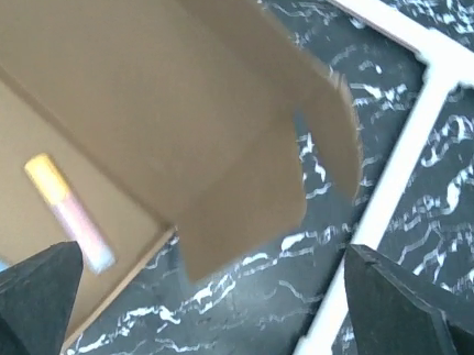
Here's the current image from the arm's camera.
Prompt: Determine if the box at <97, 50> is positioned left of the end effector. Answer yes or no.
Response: yes

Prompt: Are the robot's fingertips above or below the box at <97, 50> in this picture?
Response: The robot's fingertips appear below the box at <97, 50> in the picture.

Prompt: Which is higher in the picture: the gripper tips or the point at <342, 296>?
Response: The gripper tips are higher in the picture.

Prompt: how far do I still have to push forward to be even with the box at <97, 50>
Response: Estimated 0.191 m.

